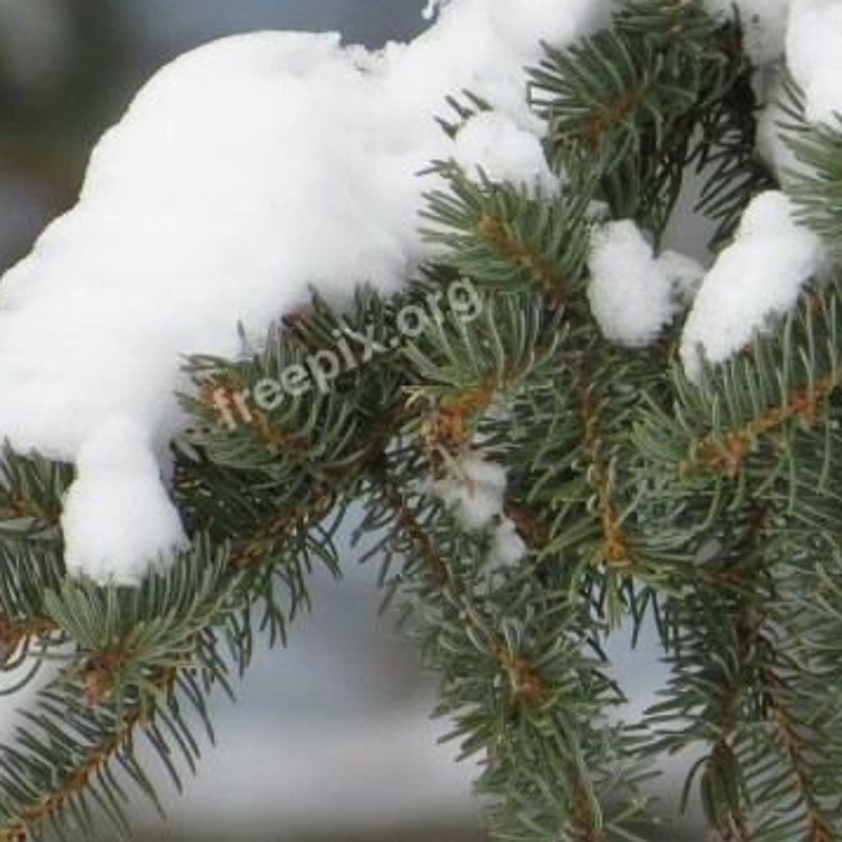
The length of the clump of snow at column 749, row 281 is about 0.04 m.
